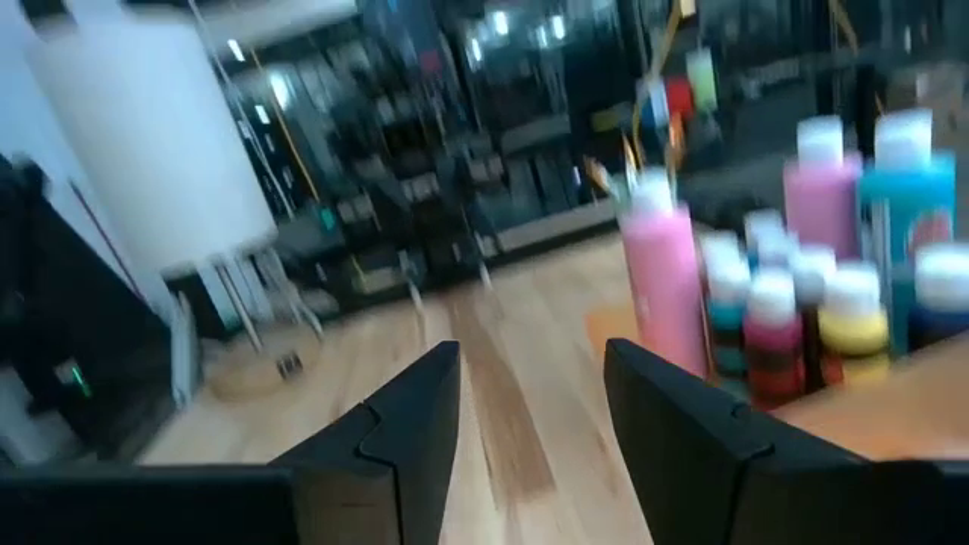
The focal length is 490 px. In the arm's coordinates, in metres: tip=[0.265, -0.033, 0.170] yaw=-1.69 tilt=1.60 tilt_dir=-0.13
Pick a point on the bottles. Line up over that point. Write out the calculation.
Bottles: pixel (663, 288)
Going straight down, the gripper lands: below the picture
Error right in the picture ≈ 0.088 m
Error up in the picture ≈ 0.237 m
Picture right, in the arm's axes = (cos(yaw), sin(yaw)) = (cos(-1.69), sin(-1.69)) = (-0.119, -0.993)
Picture up, in the arm's axes = (-sin(yaw), cos(yaw)) = (0.993, -0.119)
Move = error right × picture right + error up × picture up = 0.088 × (-0.119, -0.993) + 0.237 × (0.993, -0.119) = (0.225, -0.116) m
Target = tip + move = (0.265, -0.033) + (0.225, -0.116) = (0.490, -0.149) m
Length of the move = √(0.225² + (-0.116)²) = 0.253 m
Already lined up (within 0.02 m)? 0.253 ≥ 0.02, so no
